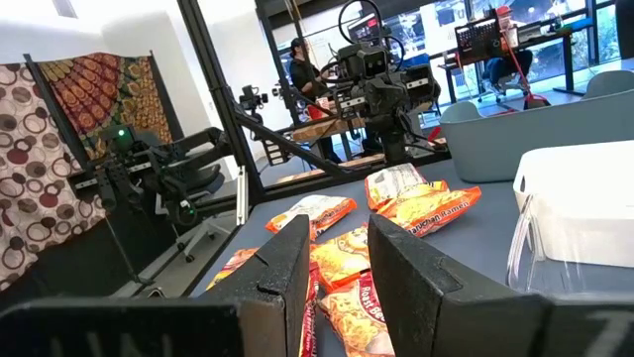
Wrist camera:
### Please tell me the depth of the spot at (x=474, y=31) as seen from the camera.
3.343 m from the camera.

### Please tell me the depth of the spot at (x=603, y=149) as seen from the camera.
0.374 m from the camera.

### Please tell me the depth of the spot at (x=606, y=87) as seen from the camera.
0.528 m from the camera.

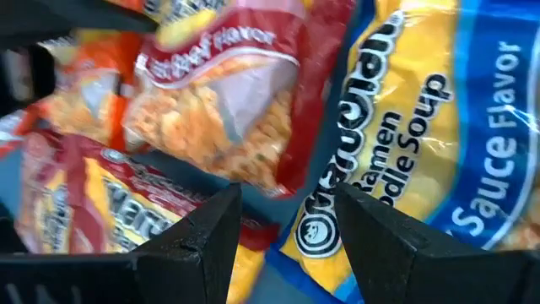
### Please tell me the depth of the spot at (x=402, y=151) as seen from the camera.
0.094 m from the camera.

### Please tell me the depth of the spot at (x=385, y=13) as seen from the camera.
0.095 m from the camera.

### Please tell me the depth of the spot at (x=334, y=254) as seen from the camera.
0.111 m from the camera.

